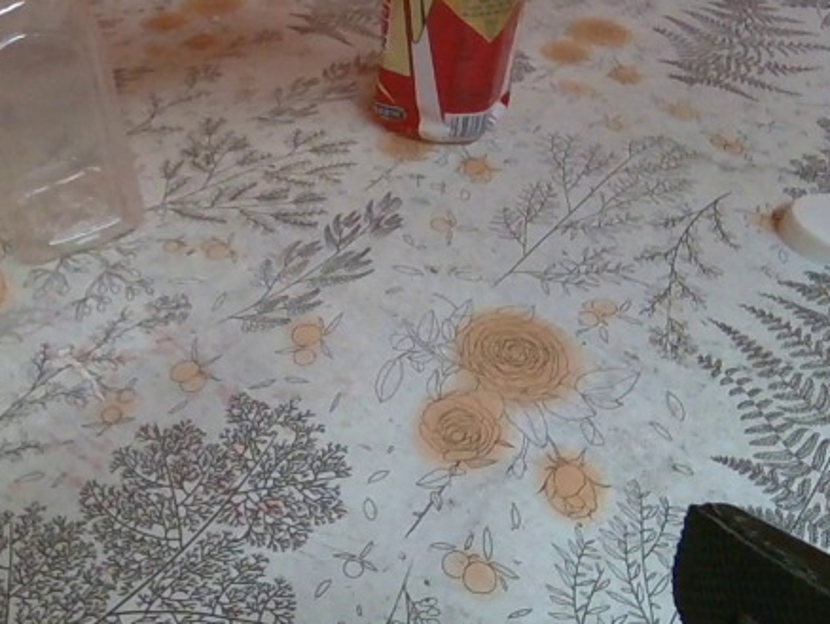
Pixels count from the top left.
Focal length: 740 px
### Is the horizontal gap from the white cap at (829,230) to the left edge bigger than half the image width?
yes

### If the white cap at (829,230) had to be moved to sit on the centre marker, should it go left or right?
left

